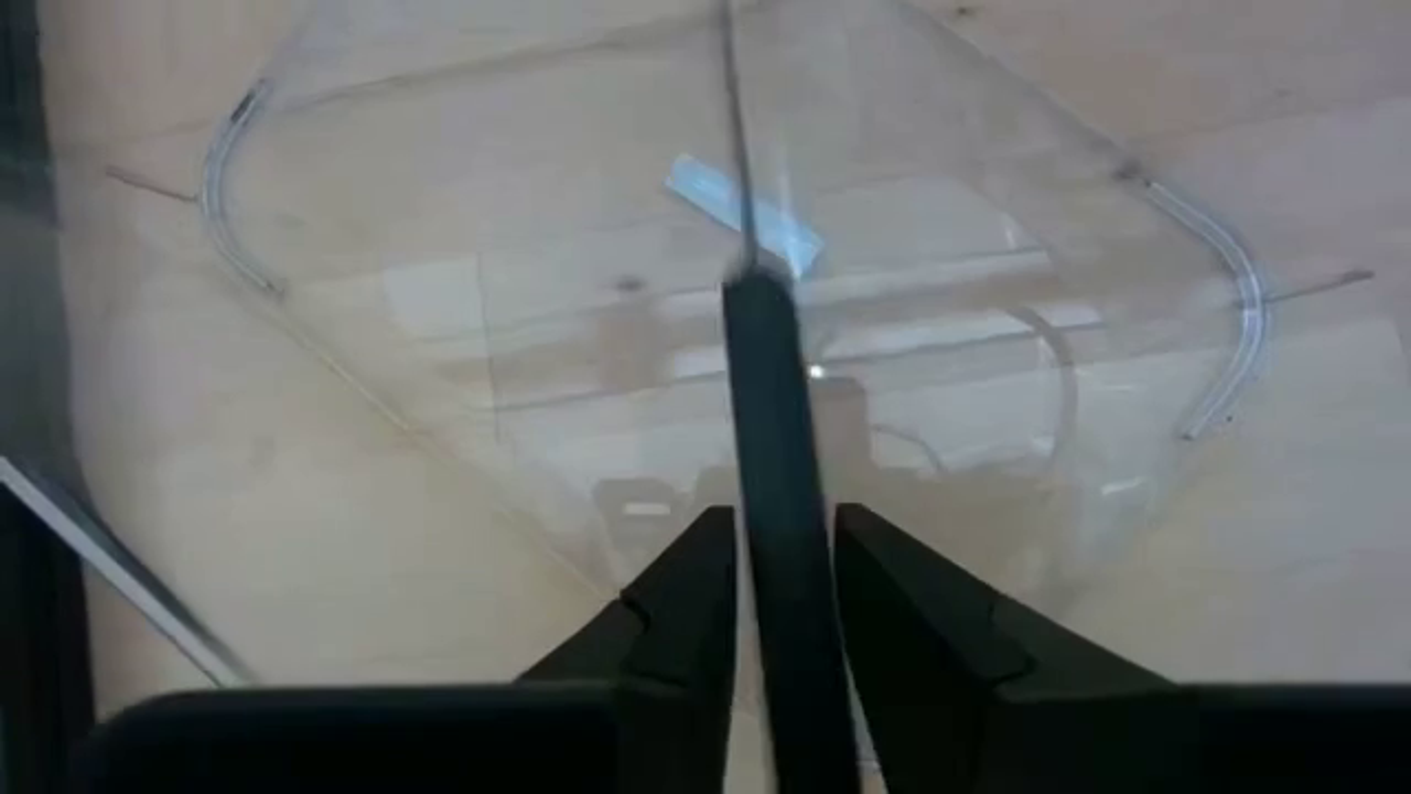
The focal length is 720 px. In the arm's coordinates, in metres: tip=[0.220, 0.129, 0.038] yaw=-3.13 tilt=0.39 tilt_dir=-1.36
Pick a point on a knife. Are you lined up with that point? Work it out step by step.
Knife: at (770, 477)
Spot straight below the gripper: (777, 530)
Error right in the image ≈ -0.001 m
Error up in the image ≈ 0.008 m
Image right, in the arm's axes = (cos(yaw), sin(yaw)) = (cos(-3.13), sin(-3.13)) = (-1.000, -0.012)
Image up, in the arm's axes = (-sin(yaw), cos(yaw)) = (0.012, -1.000)
Move = error right × image right + error up × image up = -0.001 × (-1.000, -0.012) + 0.008 × (0.012, -1.000) = (0.001, -0.008) m
Goal = tip + move = (0.220, 0.129) + (0.001, -0.008) = (0.221, 0.121) m
Distance to move = √(0.001² + (-0.008)²) = 0.008 m
Lined up (within 0.02 m)? 0.008 < 0.02, so yes
